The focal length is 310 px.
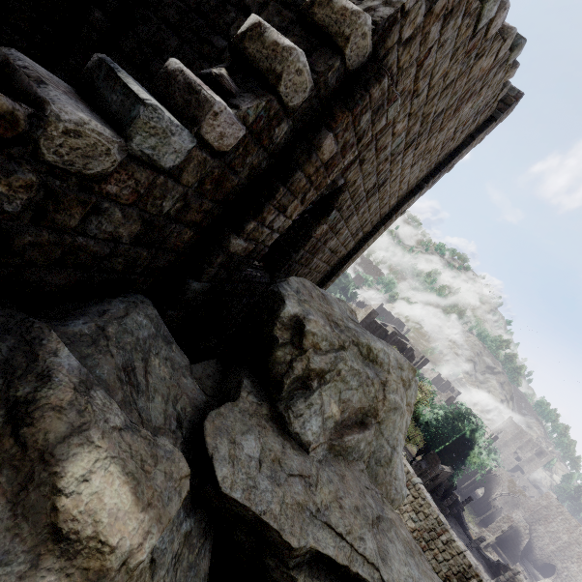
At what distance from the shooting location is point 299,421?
4.97 meters

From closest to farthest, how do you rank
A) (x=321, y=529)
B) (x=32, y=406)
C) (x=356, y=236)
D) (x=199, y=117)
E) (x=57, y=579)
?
(x=57, y=579)
(x=32, y=406)
(x=199, y=117)
(x=321, y=529)
(x=356, y=236)

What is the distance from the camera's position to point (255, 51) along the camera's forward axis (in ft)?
11.0

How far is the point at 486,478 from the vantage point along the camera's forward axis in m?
63.7

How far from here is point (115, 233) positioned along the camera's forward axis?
11.0ft

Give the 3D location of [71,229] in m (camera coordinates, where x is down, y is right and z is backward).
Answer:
(-0.58, -2.09, -2.94)

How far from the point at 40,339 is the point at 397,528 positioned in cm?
674

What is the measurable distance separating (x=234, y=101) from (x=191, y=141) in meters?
0.71

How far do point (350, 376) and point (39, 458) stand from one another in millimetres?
5159

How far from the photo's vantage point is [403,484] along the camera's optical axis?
8882mm

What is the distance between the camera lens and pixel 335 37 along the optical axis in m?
3.61

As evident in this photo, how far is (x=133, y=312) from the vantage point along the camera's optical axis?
3.87 metres

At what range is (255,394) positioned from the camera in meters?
4.85

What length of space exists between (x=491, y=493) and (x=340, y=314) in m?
79.3

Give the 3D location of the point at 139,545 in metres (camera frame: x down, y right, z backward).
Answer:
(1.51, -0.90, -1.84)

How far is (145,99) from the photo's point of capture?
259cm

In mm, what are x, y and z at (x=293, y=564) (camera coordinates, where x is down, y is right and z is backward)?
(3288, 30, -3732)

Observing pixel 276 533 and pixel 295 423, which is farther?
pixel 295 423

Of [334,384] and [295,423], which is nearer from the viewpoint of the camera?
[295,423]

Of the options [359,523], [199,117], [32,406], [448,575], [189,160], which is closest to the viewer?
[32,406]

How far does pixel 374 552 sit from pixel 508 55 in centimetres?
1170

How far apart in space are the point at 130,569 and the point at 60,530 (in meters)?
0.45

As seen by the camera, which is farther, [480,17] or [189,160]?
[480,17]
